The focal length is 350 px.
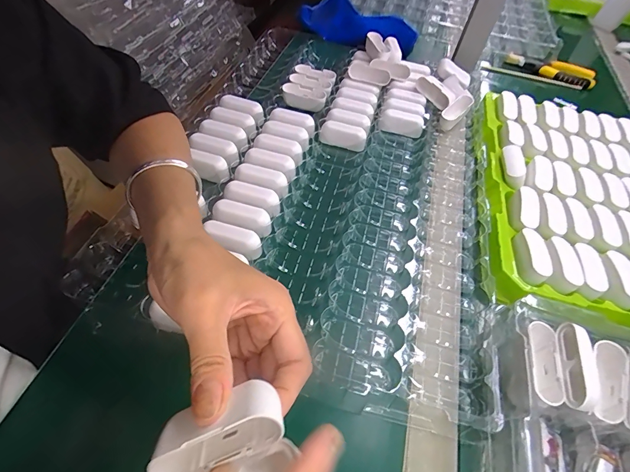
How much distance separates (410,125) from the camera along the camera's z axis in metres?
0.52

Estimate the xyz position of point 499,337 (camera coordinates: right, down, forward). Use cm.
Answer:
(16.5, 9.1, 31.8)

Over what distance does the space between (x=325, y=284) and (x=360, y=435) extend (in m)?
0.14

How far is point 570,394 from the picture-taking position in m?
0.26

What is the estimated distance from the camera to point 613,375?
0.28m

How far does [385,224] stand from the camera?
418 mm

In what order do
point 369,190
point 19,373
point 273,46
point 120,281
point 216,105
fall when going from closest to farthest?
point 19,373 → point 120,281 → point 369,190 → point 216,105 → point 273,46

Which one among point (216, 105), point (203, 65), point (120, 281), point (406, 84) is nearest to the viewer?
point (120, 281)

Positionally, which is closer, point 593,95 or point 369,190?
point 369,190

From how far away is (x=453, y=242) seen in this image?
1.328 ft

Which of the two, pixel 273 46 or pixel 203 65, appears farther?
pixel 203 65

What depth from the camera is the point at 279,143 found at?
17.82 inches

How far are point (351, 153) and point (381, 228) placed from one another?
13.3 cm

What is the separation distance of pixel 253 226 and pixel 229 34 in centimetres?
102.7

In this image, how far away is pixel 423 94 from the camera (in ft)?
1.80

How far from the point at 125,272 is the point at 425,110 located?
46.7 centimetres

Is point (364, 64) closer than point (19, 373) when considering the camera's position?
No

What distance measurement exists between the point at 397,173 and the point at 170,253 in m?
0.34

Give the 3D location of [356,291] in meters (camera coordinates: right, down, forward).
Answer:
(0.042, 0.056, 0.359)

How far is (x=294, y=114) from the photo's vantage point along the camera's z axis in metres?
0.49

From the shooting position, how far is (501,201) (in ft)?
1.42

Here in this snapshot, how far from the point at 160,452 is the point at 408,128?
1.590 ft

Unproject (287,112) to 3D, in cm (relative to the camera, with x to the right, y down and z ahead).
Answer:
(-3.8, -17.2, 49.2)
